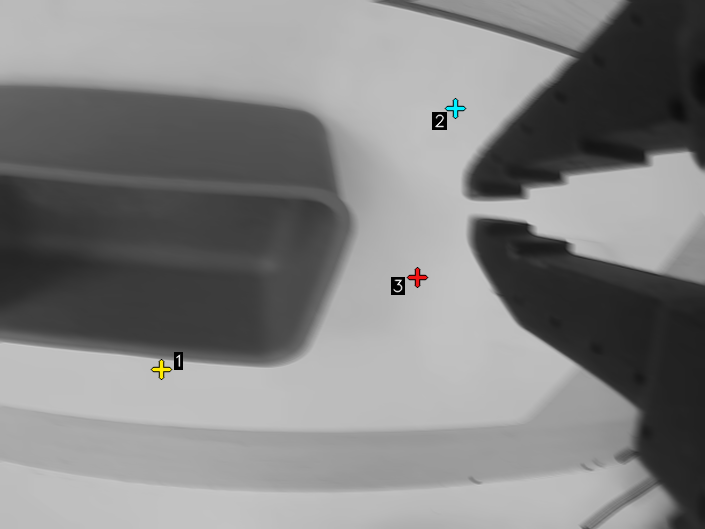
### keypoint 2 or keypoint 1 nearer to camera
Keypoint 2

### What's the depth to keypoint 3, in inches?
12.2 in

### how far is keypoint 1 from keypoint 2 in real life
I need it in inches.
12.6 in

